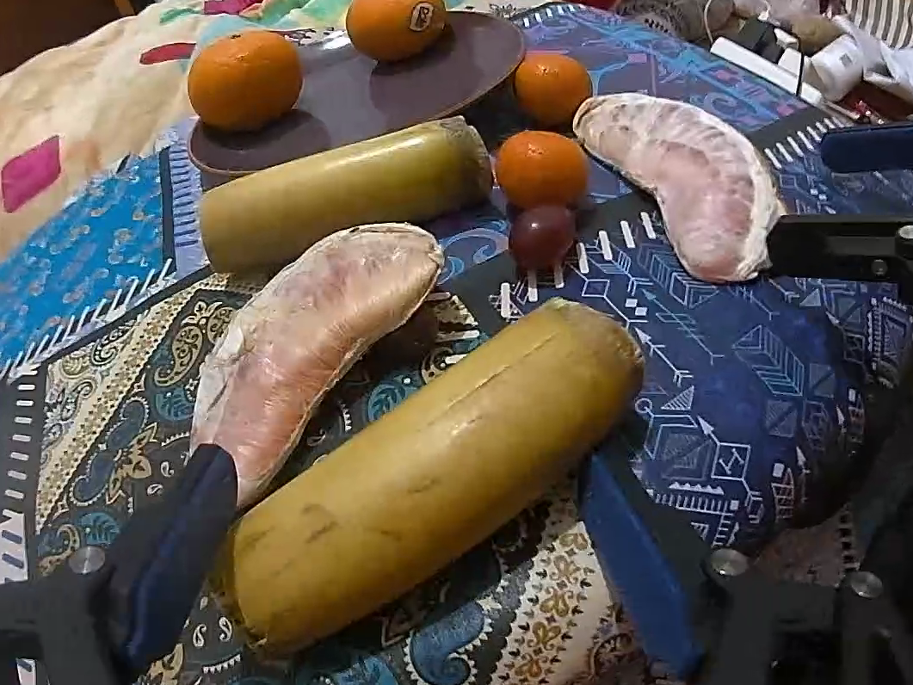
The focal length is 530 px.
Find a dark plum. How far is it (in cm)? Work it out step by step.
Location: (542, 233)
Edge pixels: (542, 206), (542, 274)
Size in the image = 274 - 206 = 68 px
Physical size ≈ 2.2 cm
Distance from the camera = focal length * physical size / size in the image = 530 * 2.2 / 68 = 17.1 cm
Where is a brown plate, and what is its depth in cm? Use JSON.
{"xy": [426, 78], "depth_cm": 27.9}
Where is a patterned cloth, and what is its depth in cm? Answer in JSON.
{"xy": [736, 379], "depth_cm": 12.3}
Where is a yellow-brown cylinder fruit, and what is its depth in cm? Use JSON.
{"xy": [426, 474], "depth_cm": 9.8}
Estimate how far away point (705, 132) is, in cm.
16.5
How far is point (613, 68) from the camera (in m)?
0.26
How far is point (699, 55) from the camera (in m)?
0.25
